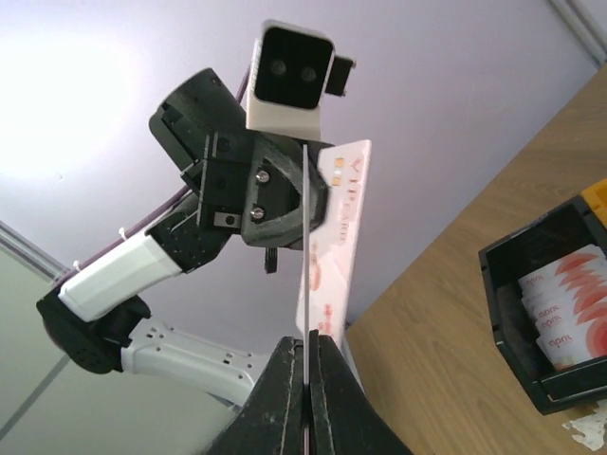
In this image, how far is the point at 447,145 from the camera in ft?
2.361

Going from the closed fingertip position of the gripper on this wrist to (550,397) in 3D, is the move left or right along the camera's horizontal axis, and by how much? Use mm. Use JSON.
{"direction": "right", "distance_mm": 208}

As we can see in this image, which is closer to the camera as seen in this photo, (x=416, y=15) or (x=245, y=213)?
(x=245, y=213)

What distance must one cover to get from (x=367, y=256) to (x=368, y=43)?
0.406 meters

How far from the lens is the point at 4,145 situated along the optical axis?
0.672 meters

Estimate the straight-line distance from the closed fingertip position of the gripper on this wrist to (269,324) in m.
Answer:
0.727

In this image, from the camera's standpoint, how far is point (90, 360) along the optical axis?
1.501 ft

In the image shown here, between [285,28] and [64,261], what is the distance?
0.745 meters

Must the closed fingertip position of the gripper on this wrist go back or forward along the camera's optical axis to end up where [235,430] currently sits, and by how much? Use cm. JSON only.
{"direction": "back", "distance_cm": 4.1}

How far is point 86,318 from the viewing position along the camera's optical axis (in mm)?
436

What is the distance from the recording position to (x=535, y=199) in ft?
1.833

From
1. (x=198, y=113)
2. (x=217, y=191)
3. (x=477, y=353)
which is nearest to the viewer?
(x=217, y=191)

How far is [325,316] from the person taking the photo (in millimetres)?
145

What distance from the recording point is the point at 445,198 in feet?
2.441

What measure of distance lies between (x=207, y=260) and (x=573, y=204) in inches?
14.64

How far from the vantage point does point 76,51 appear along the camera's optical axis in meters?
0.633

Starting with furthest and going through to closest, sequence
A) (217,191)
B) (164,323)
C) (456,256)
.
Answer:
(456,256)
(164,323)
(217,191)

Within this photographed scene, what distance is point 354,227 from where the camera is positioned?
0.439 ft

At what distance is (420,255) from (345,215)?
0.614 m

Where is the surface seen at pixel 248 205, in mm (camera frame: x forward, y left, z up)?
(216, 33, 14)

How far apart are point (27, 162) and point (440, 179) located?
0.789 meters

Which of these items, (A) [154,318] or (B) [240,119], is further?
(A) [154,318]

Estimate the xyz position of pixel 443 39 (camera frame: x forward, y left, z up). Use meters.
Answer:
(0.674, -0.254, 0.348)

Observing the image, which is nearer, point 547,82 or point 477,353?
point 477,353

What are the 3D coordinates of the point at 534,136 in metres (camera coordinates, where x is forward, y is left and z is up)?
(0.680, -0.424, 0.170)

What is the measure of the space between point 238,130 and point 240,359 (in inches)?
13.66

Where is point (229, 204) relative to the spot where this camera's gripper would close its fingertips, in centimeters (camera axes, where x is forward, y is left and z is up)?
(13.5, 4.7, 4.8)
